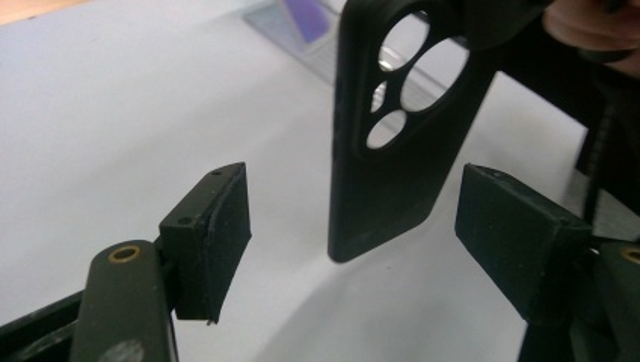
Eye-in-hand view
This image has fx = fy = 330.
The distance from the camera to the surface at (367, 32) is 9.2 cm.
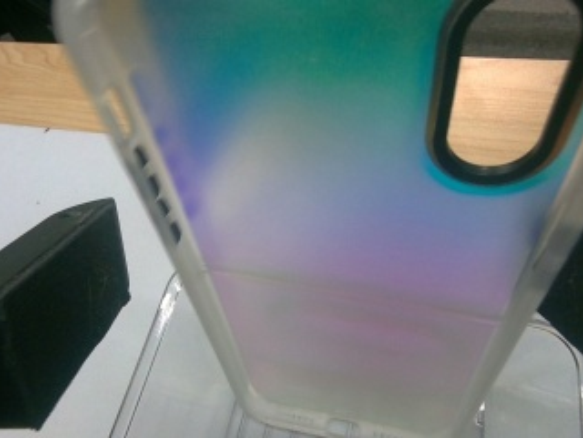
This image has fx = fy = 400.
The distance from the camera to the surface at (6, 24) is 127.1 cm.
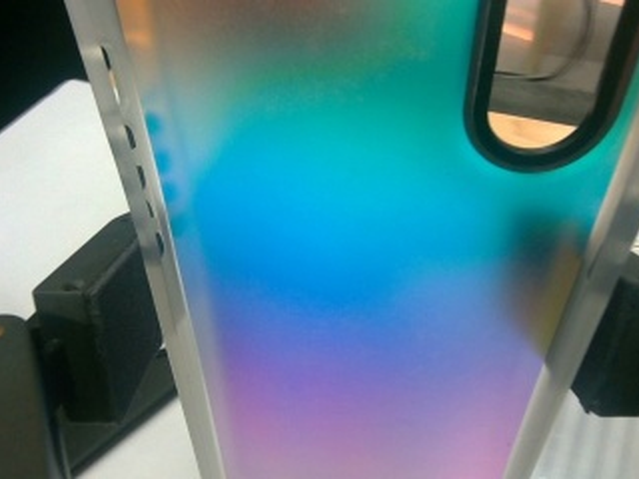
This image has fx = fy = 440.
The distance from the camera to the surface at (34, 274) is 35.8 cm.
